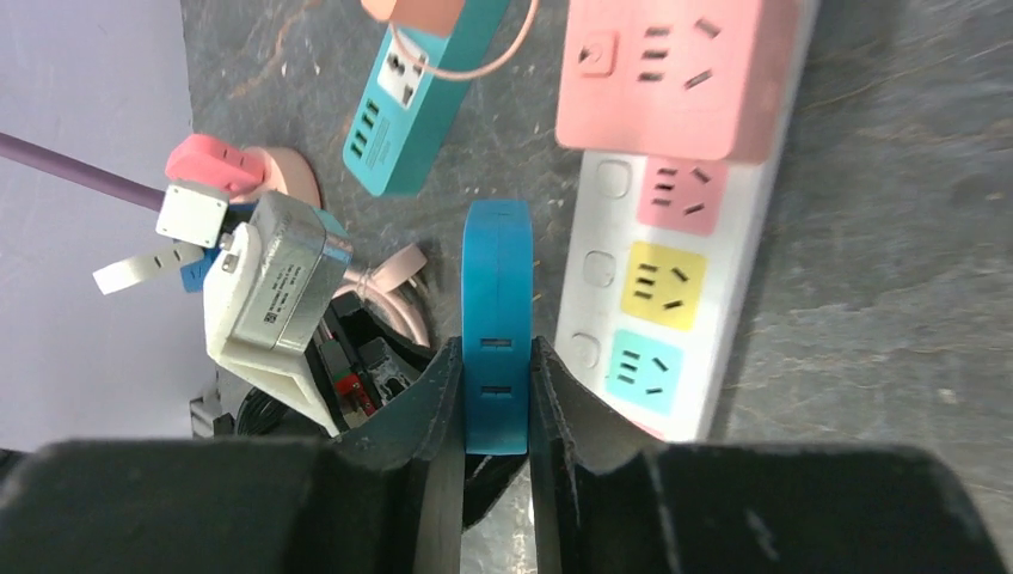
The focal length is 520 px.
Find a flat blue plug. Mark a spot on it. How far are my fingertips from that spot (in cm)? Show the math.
Where the fingertips would meet: pixel (498, 347), depth ≈ 15.0 cm
Flat blue plug: pixel (496, 299), depth ≈ 12.3 cm
Ahead = object depth - fingertip depth = 12.3 - 15.0 = -2.7 cm
Right of the fingertips ≈ 0.0 cm
Down from the fingertips ≈ -1.4 cm
Total distance = √(ahead² + right² + down²) = √((-2.7)² + 0.0² + (-1.4)²) = 3.0 cm
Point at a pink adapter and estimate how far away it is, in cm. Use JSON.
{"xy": [669, 72], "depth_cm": 15.2}
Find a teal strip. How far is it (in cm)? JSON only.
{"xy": [412, 108], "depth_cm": 29.9}
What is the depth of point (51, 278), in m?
0.536
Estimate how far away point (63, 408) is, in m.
0.565
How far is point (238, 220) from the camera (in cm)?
37.0
